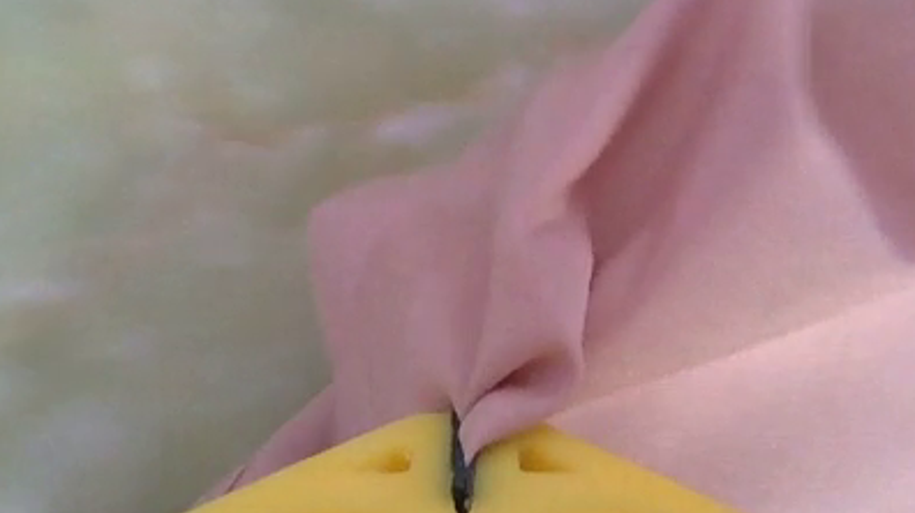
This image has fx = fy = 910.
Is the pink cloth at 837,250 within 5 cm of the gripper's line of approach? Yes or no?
No.
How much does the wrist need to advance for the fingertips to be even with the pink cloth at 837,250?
I'd say 6.2 cm.
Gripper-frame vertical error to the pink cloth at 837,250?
It's 2.5 cm down in the gripper's frame.
